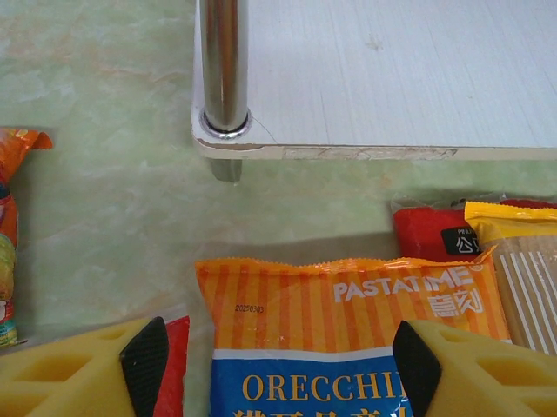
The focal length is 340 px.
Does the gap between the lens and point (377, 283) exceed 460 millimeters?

no

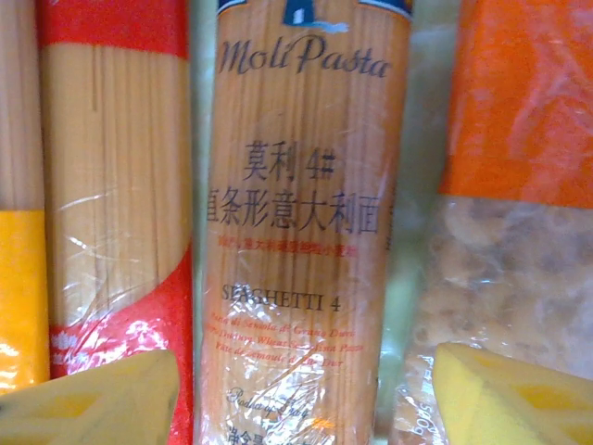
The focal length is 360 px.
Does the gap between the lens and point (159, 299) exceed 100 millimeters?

yes

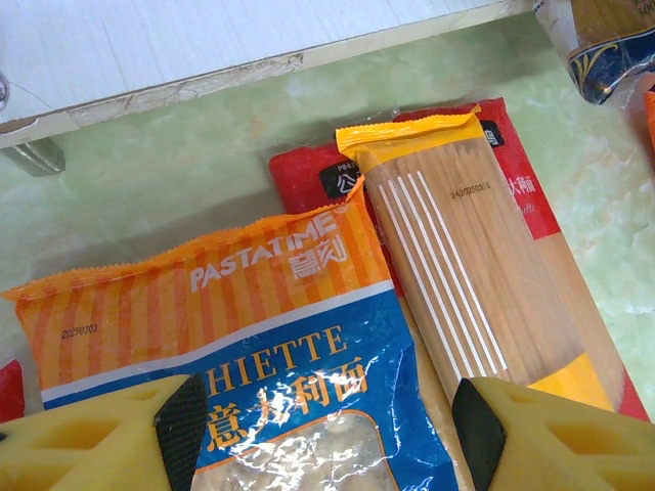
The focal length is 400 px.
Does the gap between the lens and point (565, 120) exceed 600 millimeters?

no

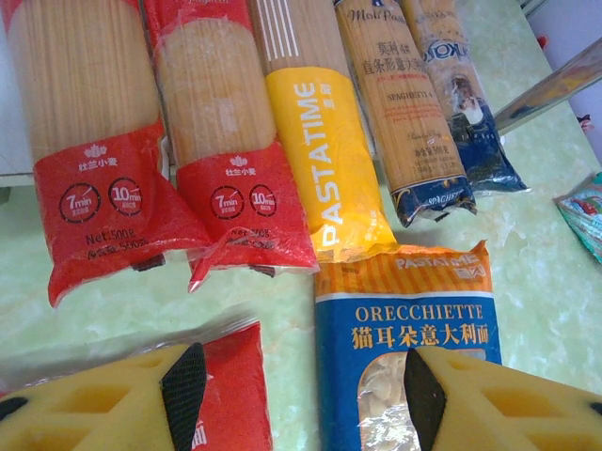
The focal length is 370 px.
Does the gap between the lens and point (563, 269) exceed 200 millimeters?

yes

